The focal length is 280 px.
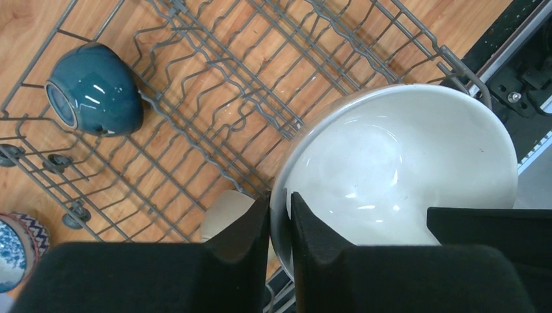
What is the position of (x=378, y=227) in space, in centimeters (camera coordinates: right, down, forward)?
(6.3, 4.4, 18.1)

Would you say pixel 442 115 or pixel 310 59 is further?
pixel 310 59

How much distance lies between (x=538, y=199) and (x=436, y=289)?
48.9 centimetres

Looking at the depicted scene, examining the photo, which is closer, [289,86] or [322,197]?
[322,197]

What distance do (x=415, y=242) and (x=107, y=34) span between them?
472 mm

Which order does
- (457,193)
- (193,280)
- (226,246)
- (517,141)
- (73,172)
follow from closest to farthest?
(193,280) < (226,246) < (457,193) < (517,141) < (73,172)

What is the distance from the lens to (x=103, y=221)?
1.500 feet

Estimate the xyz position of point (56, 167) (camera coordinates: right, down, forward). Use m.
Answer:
(-0.319, 0.012, 0.395)

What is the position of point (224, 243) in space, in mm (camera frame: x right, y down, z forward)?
(-16, 23, 78)

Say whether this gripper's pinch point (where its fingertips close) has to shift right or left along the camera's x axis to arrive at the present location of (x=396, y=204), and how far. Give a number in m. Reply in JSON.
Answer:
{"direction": "right", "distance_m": 0.075}

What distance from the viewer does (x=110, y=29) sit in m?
0.41

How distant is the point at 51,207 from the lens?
46.3 centimetres

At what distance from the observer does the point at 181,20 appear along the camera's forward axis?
388mm

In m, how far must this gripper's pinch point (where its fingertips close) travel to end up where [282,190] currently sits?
0.03

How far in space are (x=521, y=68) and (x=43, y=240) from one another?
2.351ft

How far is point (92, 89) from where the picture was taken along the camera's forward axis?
0.32 m

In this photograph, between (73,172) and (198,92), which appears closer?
(198,92)

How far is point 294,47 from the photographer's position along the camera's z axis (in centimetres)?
38.4

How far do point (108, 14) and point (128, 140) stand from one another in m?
0.18

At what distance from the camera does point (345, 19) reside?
1.220 feet

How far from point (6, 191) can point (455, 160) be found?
0.64 meters

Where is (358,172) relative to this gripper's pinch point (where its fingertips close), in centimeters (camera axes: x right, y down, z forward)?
(5.1, -1.0, 3.1)

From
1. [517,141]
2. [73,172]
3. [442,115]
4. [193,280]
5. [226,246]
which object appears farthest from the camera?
[73,172]

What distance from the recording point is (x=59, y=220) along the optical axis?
466mm

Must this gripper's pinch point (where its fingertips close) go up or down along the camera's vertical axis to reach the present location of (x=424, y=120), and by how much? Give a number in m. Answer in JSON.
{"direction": "up", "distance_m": 0.038}

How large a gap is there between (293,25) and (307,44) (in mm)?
31

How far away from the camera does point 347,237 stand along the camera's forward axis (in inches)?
7.05
